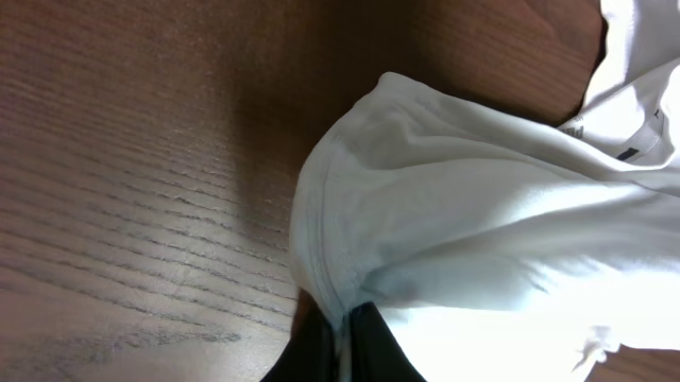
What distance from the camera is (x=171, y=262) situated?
0.487ft

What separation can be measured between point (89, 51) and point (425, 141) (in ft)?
0.446

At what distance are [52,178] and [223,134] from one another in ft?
0.220

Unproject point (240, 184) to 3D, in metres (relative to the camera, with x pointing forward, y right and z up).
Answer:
(0.149, -0.044, 0.003)

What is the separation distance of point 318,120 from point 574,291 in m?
0.156

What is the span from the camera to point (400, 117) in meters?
0.146

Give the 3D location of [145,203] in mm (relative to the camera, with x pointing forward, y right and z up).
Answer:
(142, -82, -5)

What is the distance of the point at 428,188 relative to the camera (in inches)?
5.84

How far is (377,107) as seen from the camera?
0.478 feet

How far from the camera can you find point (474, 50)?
0.160m

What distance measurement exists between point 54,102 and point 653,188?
0.283 m

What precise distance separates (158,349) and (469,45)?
7.80 inches

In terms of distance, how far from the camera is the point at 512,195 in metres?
0.155

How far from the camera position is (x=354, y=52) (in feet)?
0.489

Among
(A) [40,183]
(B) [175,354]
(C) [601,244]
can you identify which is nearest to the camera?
(A) [40,183]

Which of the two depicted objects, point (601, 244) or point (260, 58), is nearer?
point (260, 58)

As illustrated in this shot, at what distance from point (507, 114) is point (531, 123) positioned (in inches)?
0.48

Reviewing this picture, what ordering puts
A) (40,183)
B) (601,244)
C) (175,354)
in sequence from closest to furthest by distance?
(40,183) < (175,354) < (601,244)

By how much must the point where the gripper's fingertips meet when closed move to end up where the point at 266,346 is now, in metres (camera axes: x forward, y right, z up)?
(0.069, -0.036, -0.040)

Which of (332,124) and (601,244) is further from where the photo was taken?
(601,244)

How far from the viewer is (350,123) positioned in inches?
5.69

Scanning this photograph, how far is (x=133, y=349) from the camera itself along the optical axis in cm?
15.1

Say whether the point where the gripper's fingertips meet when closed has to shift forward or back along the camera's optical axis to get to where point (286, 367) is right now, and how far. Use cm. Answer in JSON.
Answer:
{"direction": "back", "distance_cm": 3.7}

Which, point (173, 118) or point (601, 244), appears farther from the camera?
point (601, 244)

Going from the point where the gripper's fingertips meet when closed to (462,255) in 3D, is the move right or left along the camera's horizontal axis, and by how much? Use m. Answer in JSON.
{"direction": "right", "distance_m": 0.055}

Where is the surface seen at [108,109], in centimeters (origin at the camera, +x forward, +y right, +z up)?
(13.3, -9.1, 3.2)

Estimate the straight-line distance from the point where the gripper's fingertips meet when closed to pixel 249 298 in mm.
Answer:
77
